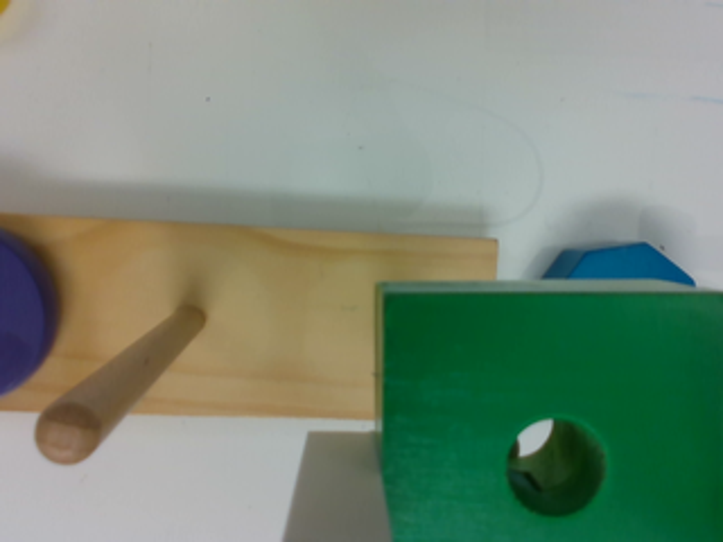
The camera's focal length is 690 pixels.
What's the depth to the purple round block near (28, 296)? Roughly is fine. 0.29 metres
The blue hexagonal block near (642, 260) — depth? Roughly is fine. 0.32 metres
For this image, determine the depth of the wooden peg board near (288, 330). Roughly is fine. 0.31 metres
